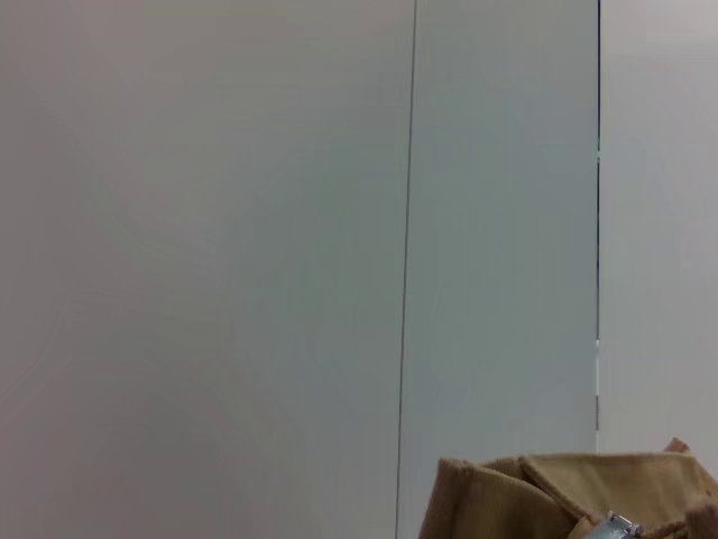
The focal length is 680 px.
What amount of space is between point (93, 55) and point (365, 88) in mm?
243

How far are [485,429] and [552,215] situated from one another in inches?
10.95

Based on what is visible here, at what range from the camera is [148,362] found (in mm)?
452

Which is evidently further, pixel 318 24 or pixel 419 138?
pixel 419 138

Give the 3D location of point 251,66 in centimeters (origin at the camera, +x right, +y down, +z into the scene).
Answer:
(-7.4, -15.3, 50.9)

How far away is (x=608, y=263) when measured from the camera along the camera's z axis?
2.991 feet

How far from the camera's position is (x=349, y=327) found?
0.583 m

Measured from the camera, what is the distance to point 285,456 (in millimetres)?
534

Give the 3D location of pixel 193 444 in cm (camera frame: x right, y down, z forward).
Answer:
(-10.9, 11.9, 47.6)

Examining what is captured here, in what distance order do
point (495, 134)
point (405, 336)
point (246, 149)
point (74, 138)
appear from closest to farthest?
point (74, 138) < point (246, 149) < point (405, 336) < point (495, 134)

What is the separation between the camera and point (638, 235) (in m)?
0.889

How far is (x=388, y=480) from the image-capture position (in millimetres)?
621

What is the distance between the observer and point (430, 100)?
2.173 ft

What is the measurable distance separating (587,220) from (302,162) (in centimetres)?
49.7

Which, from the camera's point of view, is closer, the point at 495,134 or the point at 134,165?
the point at 134,165

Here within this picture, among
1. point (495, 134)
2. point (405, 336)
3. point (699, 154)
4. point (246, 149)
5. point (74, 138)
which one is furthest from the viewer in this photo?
point (699, 154)

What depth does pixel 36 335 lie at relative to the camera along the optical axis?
0.403 metres

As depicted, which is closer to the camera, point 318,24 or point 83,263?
point 83,263

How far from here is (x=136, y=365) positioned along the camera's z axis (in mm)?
446

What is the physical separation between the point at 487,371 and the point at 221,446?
1.116 ft

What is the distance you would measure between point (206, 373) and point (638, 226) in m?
0.637

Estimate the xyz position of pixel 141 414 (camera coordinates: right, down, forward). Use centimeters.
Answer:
(-13.7, 9.3, 44.9)

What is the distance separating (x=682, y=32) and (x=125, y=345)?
2.581 ft
